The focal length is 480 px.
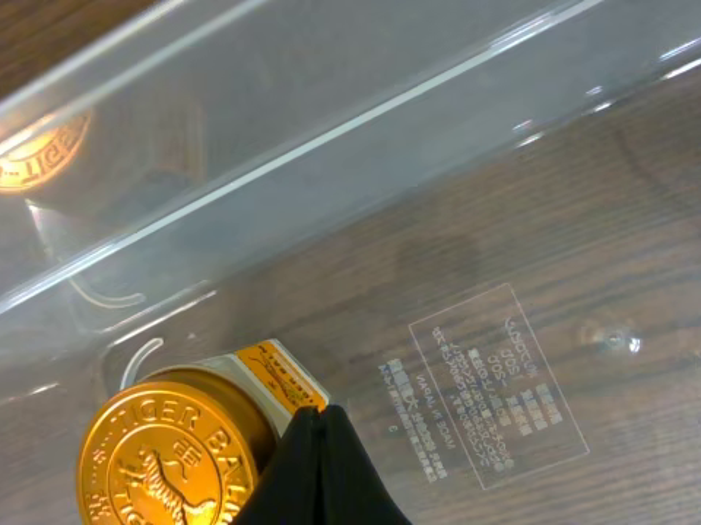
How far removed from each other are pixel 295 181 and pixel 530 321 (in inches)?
3.06

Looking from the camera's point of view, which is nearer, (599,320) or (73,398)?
(599,320)

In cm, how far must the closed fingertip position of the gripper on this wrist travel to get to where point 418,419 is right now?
4.9

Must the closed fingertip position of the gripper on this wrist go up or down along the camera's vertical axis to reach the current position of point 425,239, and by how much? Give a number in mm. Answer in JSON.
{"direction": "up", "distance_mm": 40}

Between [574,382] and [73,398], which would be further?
[73,398]

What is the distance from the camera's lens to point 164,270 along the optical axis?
14.7 centimetres

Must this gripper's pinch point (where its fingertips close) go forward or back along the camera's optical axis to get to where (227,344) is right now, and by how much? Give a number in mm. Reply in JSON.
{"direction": "forward", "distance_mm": 48}

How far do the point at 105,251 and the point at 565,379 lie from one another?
141 millimetres

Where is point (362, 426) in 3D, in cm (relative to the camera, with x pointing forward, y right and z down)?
(13.8, 0.3, 4.8)

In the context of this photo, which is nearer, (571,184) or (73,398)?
(571,184)

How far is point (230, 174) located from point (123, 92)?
40 mm

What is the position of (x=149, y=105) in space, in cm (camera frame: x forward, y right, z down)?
(14.2, -6.2, -4.8)

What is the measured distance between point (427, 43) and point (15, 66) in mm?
142

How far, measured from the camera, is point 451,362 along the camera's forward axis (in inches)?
5.28

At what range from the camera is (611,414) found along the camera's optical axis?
0.127m

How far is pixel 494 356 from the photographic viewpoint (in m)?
0.132

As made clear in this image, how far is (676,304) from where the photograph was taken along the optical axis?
125mm

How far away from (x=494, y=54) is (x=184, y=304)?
4.62 inches

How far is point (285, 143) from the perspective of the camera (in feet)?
0.469

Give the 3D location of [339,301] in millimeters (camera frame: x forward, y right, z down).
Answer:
(139, -3, 11)

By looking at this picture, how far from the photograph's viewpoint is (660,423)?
125 mm

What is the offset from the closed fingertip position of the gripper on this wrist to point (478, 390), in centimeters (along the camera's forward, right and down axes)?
(3.8, 4.1, 0.1)

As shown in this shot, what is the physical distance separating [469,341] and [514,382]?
16 mm

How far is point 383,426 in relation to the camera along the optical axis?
0.448 feet

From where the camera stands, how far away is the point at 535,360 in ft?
0.428
